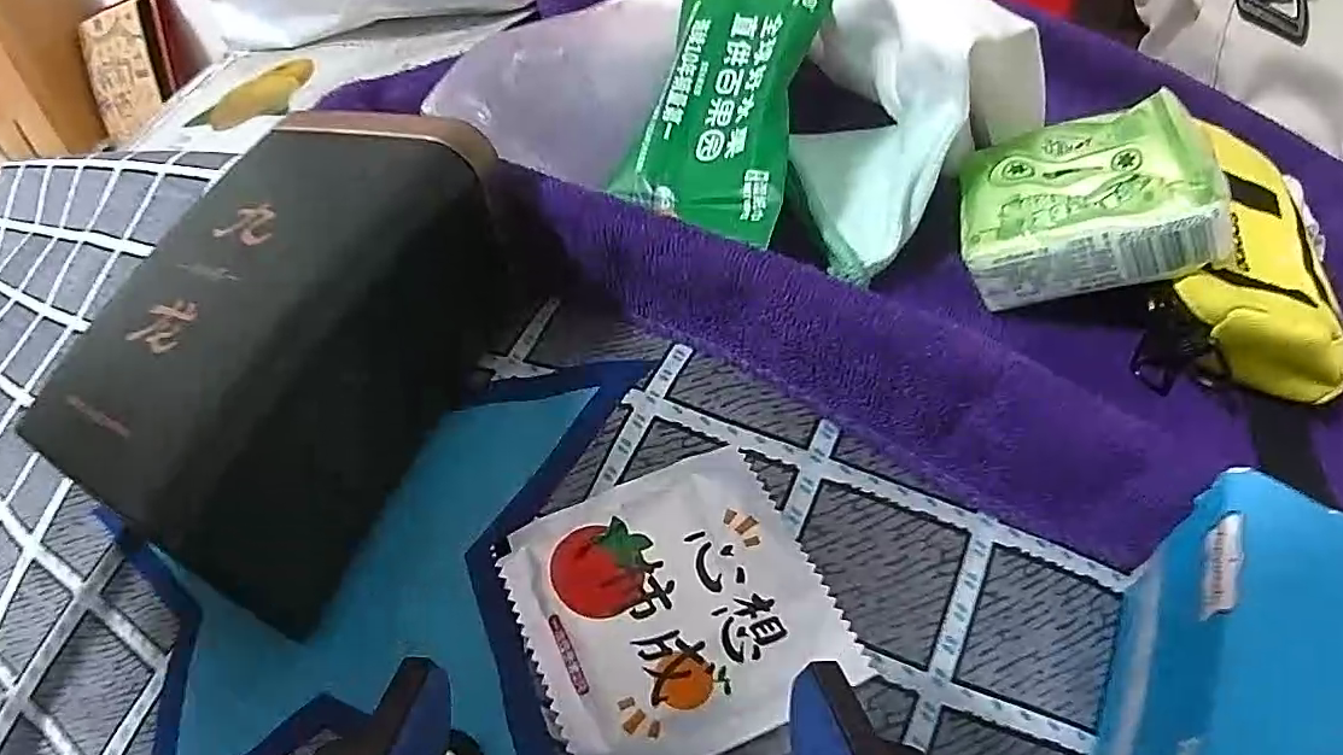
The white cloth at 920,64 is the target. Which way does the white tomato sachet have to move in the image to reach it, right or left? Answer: right
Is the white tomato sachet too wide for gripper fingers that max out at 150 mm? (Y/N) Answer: N.
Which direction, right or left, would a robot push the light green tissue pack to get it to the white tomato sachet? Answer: left
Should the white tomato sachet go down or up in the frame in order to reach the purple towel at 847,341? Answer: up
